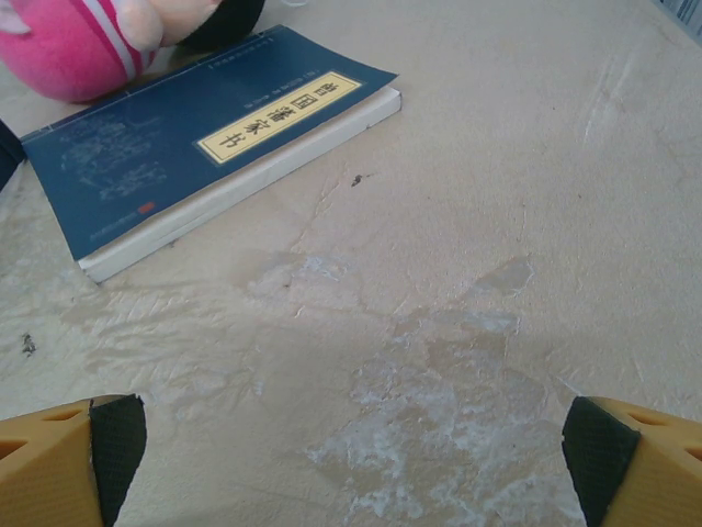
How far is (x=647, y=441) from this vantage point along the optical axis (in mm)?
70

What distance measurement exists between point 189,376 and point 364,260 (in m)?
0.084

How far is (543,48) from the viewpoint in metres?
0.279

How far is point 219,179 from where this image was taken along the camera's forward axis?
20.9cm

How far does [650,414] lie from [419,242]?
0.119m

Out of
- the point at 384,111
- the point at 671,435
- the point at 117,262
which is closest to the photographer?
the point at 671,435

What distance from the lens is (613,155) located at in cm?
21.5

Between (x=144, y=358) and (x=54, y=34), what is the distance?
0.571 feet

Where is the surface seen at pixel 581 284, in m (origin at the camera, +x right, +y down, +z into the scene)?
(0.092, 0.009, 0.172)

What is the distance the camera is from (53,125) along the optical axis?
0.821 feet

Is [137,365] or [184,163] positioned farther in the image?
[184,163]

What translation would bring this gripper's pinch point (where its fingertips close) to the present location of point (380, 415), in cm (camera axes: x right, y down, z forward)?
(0.8, 1.7, 5.3)

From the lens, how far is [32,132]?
0.870ft

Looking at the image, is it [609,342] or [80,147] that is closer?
[609,342]

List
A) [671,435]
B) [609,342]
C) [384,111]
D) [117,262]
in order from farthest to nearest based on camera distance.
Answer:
[384,111] → [117,262] → [609,342] → [671,435]

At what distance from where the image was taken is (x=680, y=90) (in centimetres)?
24.3

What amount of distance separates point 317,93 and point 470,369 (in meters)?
0.172

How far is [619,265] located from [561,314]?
0.037 meters

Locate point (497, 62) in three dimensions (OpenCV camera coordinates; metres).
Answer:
(0.093, -0.129, 0.274)

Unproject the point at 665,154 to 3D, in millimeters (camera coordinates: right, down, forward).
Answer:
(157, -54, 213)

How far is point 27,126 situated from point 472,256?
0.282 metres

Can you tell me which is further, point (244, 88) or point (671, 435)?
point (244, 88)

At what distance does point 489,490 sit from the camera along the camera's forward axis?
0.428ft

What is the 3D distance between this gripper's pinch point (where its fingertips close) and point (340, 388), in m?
0.061

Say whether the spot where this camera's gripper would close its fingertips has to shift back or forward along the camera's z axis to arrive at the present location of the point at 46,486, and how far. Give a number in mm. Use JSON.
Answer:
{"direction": "back", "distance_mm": 26}

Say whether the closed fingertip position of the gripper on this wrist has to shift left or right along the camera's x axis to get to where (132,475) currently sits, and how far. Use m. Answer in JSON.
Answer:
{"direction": "left", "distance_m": 0.049}

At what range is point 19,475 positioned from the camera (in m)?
0.062
